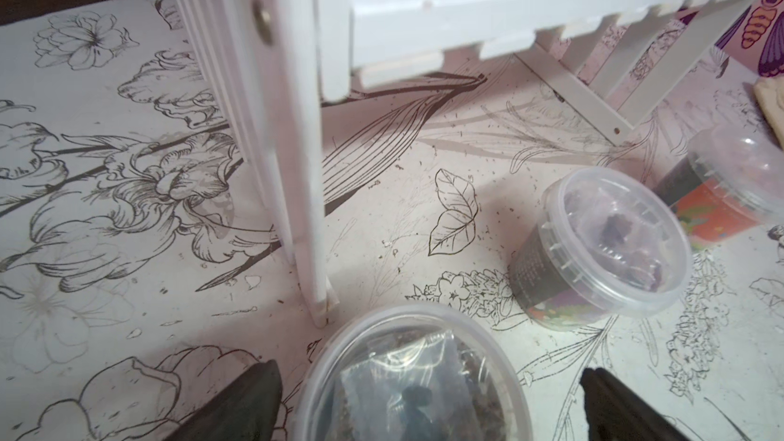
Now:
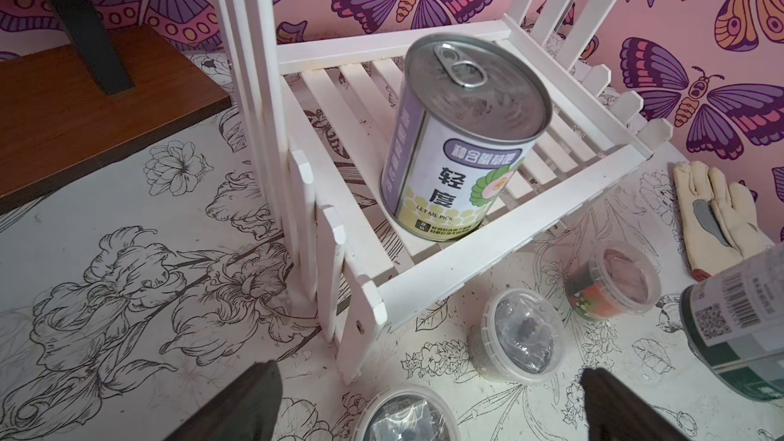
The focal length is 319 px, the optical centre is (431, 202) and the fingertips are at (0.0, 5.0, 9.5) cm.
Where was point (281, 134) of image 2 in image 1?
out of view
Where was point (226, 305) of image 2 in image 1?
[127, 207]
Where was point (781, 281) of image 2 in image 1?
out of view
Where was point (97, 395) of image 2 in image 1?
out of view
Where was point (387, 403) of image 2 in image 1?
[373, 334]
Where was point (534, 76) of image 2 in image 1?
out of view
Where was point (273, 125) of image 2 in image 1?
out of view
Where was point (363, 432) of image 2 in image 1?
[317, 386]
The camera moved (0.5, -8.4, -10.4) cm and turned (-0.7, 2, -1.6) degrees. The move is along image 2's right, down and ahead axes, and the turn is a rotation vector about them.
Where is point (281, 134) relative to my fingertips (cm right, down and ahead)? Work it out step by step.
Same point in image 1: out of view, so can't triangulate
Estimated depth ≈ 17.3 cm
Right of the camera ≈ -8.1 cm
Down from the camera ≈ -3.4 cm
From the fingertips = (right, down, depth) - fingertips = (-8.1, -3.4, 17.3) - (0.0, 5.0, 9.5) = (-8.1, -8.4, 7.8) cm
Would closing now pinch that exact spot? no
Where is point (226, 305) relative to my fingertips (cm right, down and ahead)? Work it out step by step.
Same point in image 1: (127, 207)
Lens distortion: small
With the camera's turn undone = (127, 207) rotated by (0.7, -2, 1.6) degrees = (105, 194)
Parallax in x = 105 - 226 = -121 px
Pixels from centre = 105 - 431 = -326 px
Depth = (focal length * move right - pixels from centre * move ahead) / parallax = (319 * 0.5 - (-326) * (-10.4)) / (-121) = (159.5 - 3390.4) / (-121) = -3230.9 / (-121) = 26.7 cm
Right of the camera ≈ -17.1 cm
Down from the camera ≈ 8.1 cm
From the fingertips = (right, down, depth) - fingertips = (-17.1, 8.1, 26.7) - (0.0, 5.0, 9.5) = (-17.1, 3.1, 17.2) cm
Would closing now pinch that exact spot? no
